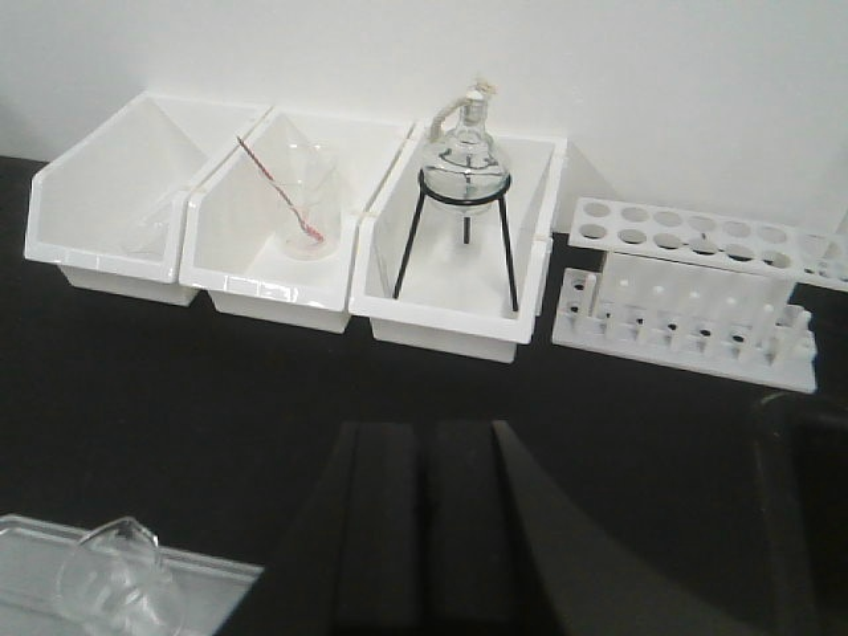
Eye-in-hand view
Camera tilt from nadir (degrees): 46 deg
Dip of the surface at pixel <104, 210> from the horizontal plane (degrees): 82 deg
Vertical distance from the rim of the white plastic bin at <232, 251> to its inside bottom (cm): 11.1 cm
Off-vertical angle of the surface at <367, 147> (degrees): 33 deg
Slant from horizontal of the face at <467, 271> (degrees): 3 deg
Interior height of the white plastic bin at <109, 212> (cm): 10.4 cm
